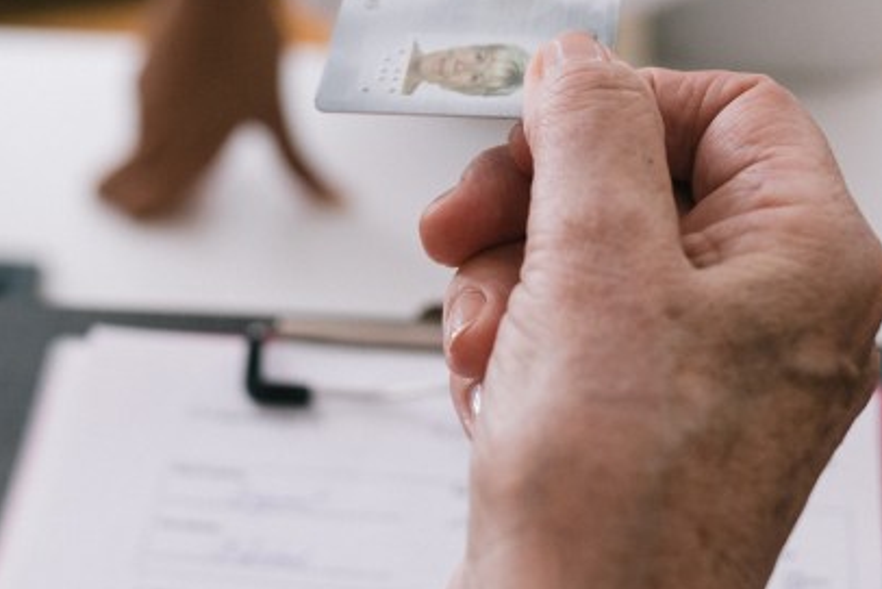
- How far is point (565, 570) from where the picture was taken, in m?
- 0.853 m
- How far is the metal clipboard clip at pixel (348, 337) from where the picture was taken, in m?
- 1.143 m
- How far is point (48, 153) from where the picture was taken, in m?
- 1.550 m
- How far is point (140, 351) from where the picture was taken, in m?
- 1.160 m
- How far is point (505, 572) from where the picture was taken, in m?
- 0.856 m
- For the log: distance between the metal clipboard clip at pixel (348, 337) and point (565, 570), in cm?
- 30.0 cm
